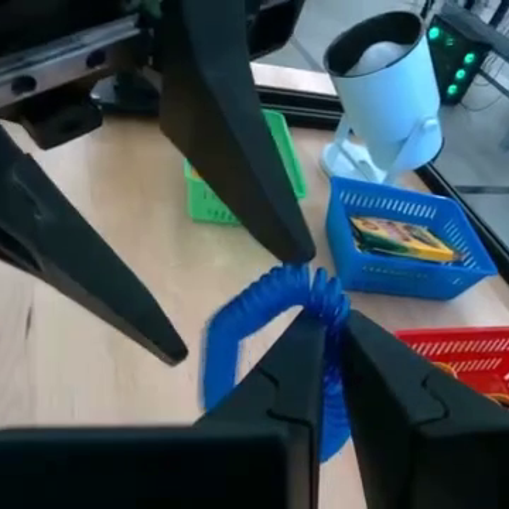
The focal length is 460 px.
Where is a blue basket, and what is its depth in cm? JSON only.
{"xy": [371, 273], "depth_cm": 41.6}
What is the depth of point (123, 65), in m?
0.13
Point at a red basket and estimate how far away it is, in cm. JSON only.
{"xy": [502, 359], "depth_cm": 40.3}
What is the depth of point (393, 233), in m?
0.46
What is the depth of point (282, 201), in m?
0.11
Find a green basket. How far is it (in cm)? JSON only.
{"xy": [207, 209], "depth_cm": 42.7}
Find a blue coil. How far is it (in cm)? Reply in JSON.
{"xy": [283, 290], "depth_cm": 10.6}
